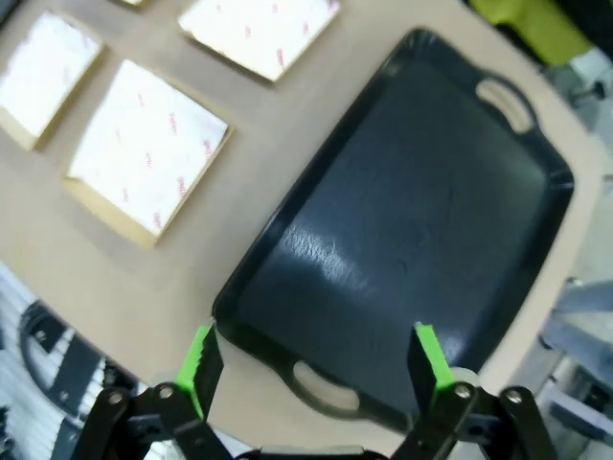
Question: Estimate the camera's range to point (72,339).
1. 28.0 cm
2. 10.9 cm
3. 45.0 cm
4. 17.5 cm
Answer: 3.

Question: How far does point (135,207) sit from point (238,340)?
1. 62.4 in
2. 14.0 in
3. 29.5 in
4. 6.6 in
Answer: 4.

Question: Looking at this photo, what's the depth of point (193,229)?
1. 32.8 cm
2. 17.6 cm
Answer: 1.

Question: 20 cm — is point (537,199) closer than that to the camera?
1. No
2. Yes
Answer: 1.

